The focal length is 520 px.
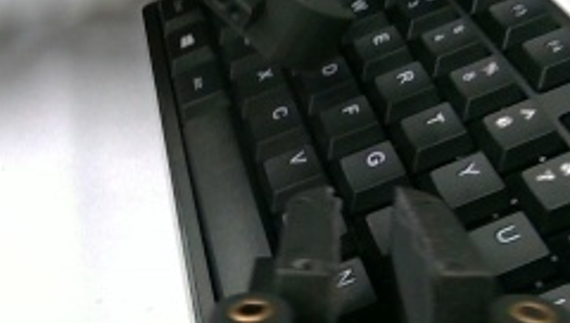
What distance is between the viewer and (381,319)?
110mm

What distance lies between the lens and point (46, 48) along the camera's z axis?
0.240 meters

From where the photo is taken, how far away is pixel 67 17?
25.1 centimetres

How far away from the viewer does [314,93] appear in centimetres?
15.7

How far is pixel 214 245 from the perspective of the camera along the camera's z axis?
0.135m

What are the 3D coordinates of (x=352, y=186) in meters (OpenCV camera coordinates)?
(0.018, 0.007, 0.132)

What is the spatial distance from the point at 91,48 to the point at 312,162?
0.451 feet

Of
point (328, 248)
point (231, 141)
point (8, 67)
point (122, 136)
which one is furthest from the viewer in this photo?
point (8, 67)

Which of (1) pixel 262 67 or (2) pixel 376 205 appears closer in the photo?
(2) pixel 376 205

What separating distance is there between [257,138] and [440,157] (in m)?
0.052

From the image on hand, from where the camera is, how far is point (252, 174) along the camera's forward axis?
0.487 ft

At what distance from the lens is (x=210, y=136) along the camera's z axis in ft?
0.521

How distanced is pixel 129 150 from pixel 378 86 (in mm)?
92

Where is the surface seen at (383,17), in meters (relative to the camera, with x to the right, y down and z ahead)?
(0.032, -0.047, 0.170)

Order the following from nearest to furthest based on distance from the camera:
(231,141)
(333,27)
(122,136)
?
(333,27) < (231,141) < (122,136)

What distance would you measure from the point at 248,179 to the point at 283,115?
0.077 ft

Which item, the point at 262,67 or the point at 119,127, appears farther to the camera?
the point at 119,127

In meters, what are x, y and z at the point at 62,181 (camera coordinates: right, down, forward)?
(-0.078, 0.007, 0.186)

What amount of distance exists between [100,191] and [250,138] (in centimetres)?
5.9

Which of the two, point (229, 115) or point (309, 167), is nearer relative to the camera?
point (309, 167)

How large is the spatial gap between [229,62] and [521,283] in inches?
4.54

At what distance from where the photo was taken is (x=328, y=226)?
0.273 feet

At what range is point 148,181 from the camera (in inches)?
6.94
